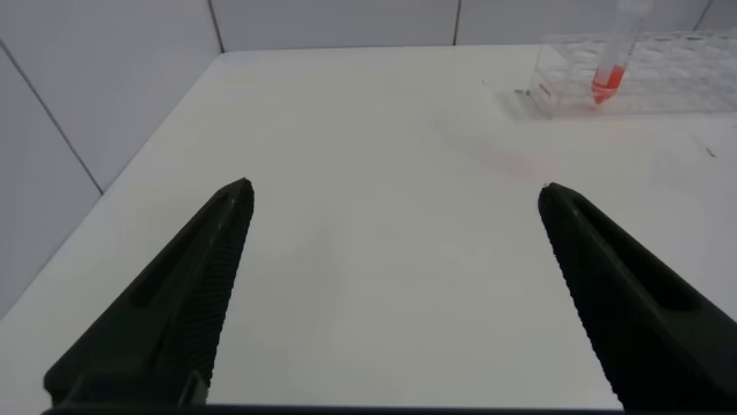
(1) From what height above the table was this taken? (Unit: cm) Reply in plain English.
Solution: The camera is at 23.0 cm.
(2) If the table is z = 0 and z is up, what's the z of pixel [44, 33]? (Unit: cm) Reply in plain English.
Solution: Its height is 13.9 cm.
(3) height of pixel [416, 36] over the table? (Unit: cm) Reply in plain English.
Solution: It's 1.5 cm up.
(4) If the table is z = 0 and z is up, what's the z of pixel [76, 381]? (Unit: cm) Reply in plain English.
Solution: Its height is 17.1 cm.
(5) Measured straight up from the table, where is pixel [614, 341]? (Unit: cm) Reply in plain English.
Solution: It's 15.2 cm up.
